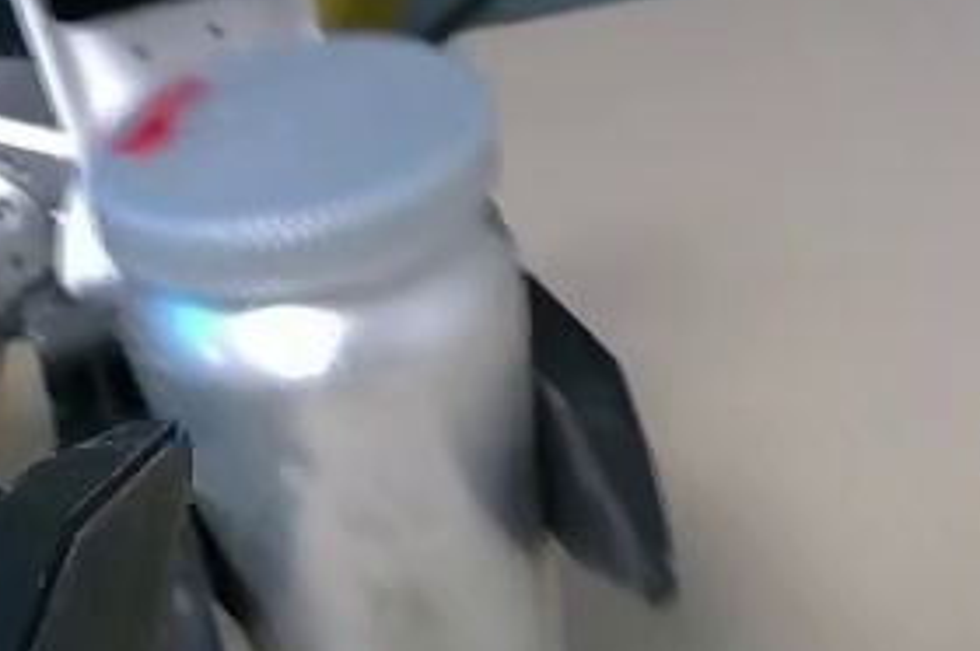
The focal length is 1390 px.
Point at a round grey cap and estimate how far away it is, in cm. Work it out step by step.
Pixel: (313, 166)
Edges: (99, 216), (495, 123)
Size in pixels = √((495 - 99)² + (216 - 123)²) = 407 px
Actual size ≈ 4.9 cm
Distance from the camera = focal length × actual size / size in pixels = 1390 × 4.9 / 407 = 16.7 cm
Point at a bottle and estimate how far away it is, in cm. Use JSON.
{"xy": [306, 236], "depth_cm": 15.7}
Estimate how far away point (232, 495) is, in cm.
18.0
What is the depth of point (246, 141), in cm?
17.2
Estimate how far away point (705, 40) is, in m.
0.681
